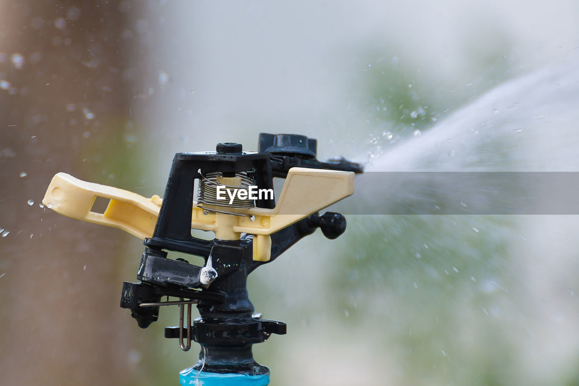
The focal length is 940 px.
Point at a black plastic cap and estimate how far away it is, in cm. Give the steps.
Position in the image: (287, 144)
Edges: (259, 142), (316, 148)
Span in pixels = √((316 - 259)² + (148 - 142)²) = 57 px
Physical span ≈ 1.8 cm
Depth = focal length · physical span / span in pixels = 940 · 1.8 / 57 = 29.7 cm
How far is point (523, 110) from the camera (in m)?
0.341
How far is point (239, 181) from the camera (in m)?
0.269
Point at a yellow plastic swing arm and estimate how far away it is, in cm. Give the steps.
Position in the image: (225, 225)
Edges: (49, 207), (353, 193)
Span in pixels = √((353 - 49)² + (207 - 193)²) = 304 px
Physical span ≈ 8.7 cm
Depth = focal length · physical span / span in pixels = 940 · 8.7 / 304 = 26.9 cm
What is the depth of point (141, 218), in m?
0.289
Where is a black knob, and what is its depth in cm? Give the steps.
Position in the image: (329, 224)
Edges: (308, 218), (345, 228)
Span in pixels = √((345 - 308)² + (228 - 218)²) = 38 px
Physical span ≈ 1.2 cm
Depth = focal length · physical span / span in pixels = 940 · 1.2 / 38 = 29.7 cm
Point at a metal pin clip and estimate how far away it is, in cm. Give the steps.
Position in the image: (181, 326)
Edges: (182, 298), (185, 350)
Span in pixels = √((185 - 182)² + (350 - 298)²) = 52 px
Physical span ≈ 1.5 cm
Depth = focal length · physical span / span in pixels = 940 · 1.5 / 52 = 27.1 cm
